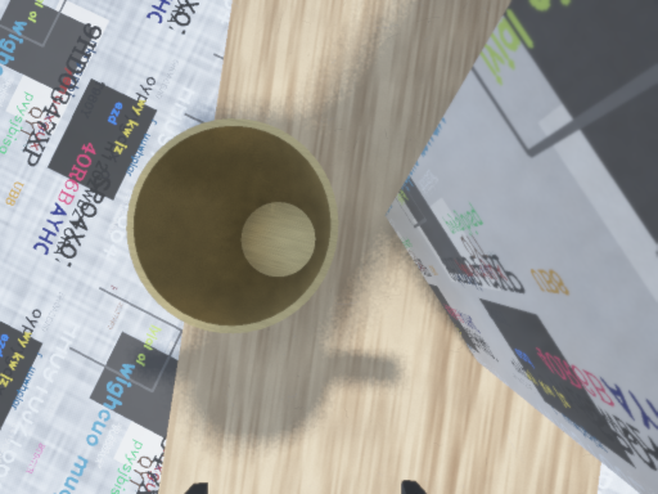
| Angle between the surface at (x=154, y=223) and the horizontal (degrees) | 84° |
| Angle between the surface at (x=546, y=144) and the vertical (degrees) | 0° |
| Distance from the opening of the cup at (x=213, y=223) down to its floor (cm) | 10.2 cm |
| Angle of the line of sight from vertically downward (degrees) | 4° |
